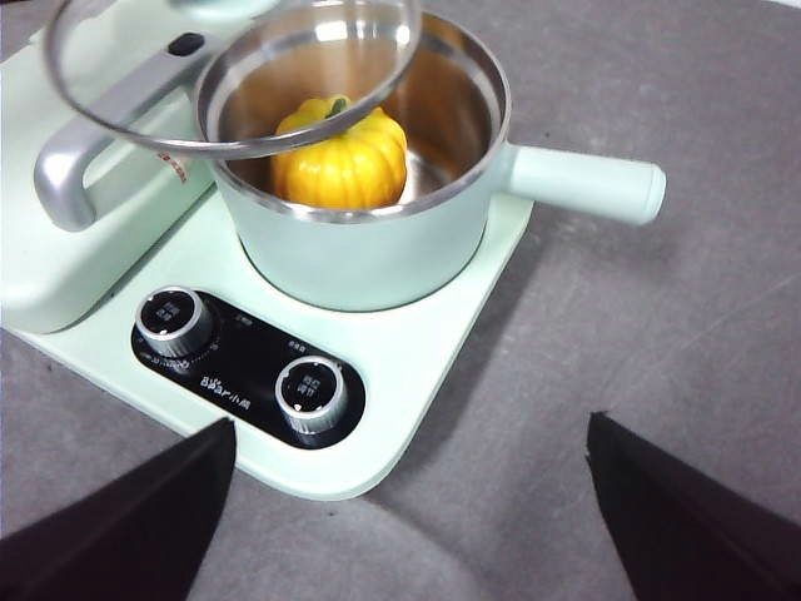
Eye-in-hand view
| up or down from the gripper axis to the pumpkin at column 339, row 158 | Up. |
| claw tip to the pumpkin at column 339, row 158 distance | 22 cm. |
